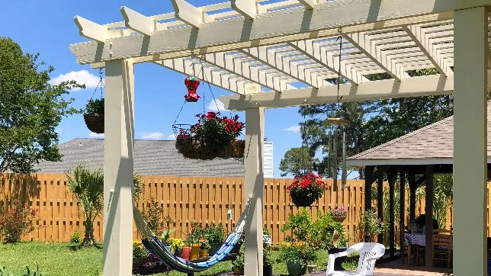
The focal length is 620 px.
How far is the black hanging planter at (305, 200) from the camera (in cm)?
731.6
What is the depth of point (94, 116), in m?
5.590
